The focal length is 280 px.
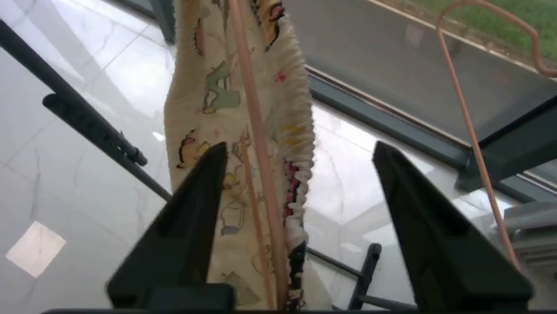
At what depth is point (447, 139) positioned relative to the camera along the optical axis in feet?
4.071

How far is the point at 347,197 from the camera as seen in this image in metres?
1.169

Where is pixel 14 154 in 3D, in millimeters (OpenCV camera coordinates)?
(-1107, -3, 1178)

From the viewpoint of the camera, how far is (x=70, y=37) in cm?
141.1

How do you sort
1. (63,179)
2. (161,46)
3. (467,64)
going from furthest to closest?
(161,46) → (63,179) → (467,64)

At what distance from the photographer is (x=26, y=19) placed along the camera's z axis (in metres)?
1.441

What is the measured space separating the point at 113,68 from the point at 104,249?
0.841m

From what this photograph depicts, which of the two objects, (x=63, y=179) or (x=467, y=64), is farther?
(x=63, y=179)

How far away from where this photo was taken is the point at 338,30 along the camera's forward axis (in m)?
1.054

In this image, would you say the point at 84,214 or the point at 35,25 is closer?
the point at 84,214

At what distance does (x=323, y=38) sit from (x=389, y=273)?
0.952m

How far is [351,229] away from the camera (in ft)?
3.681

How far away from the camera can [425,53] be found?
95.8 cm

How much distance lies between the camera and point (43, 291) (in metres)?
0.990

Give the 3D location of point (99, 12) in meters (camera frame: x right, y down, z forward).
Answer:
(-0.929, -0.755, 1.472)

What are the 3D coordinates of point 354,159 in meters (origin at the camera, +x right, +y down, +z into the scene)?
(0.348, 0.015, 1.235)

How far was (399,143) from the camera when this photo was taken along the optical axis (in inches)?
50.36

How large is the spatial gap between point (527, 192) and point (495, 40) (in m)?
0.751

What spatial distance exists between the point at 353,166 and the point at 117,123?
1069 millimetres

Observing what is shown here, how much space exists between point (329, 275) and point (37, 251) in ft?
3.612

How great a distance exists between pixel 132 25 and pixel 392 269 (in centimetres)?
167.6

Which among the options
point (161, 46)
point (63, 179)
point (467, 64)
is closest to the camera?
point (467, 64)

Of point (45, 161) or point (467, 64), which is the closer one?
point (467, 64)
